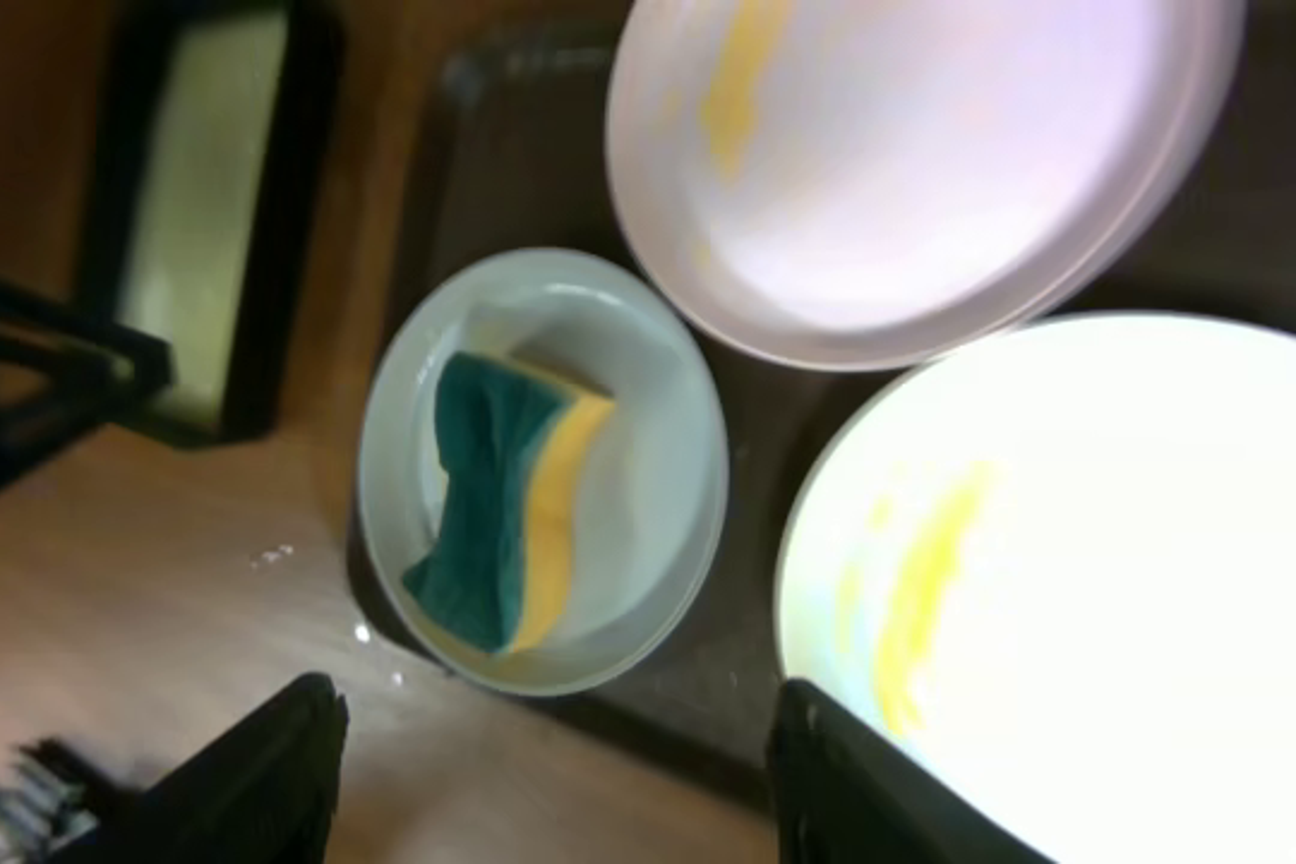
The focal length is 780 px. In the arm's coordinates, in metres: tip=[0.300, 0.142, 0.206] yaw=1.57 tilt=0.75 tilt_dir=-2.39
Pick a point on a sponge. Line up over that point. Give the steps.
Sponge: pixel (517, 418)
Going straight down, the gripper lands at: (874, 577)
Error right in the image ≈ -0.131 m
Error up in the image ≈ 0.060 m
Image right, in the arm's axes = (cos(yaw), sin(yaw)) = (cos(1.57), sin(1.57)) = (0.001, 1.000)
Image up, in the arm's axes = (-sin(yaw), cos(yaw)) = (-1.000, 0.001)
Move = error right · image right + error up · image up = -0.131 · (0.001, 1.000) + 0.060 · (-1.000, 0.001) = (-0.060, -0.131) m
Goal = tip + move = (0.300, 0.142) + (-0.060, -0.131) = (0.240, 0.011) m
Length of the move = √((-0.060)² + (-0.131)²) = 0.144 m
Lined up before the move (within 0.02 m)? 0.144 ≥ 0.02, so no
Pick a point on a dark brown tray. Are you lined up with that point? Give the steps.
Dark brown tray: pixel (505, 181)
Going straight down, the gripper lands at: (874, 577)
Error right in the image ≈ -0.165 m
Error up in the image ≈ 0.183 m
Image right, in the arm's axes = (cos(yaw), sin(yaw)) = (cos(1.57), sin(1.57)) = (0.001, 1.000)
Image up, in the arm's axes = (-sin(yaw), cos(yaw)) = (-1.000, 0.001)
Move = error right · image right + error up · image up = -0.165 · (0.001, 1.000) + 0.183 · (-1.000, 0.001) = (-0.183, -0.165) m
Goal = tip + move = (0.300, 0.142) + (-0.183, -0.165) = (0.117, -0.023) m
Length of the move = √((-0.183)² + (-0.165)²) = 0.246 m
Lined up (within 0.02 m)? 0.246 ≥ 0.02, so no
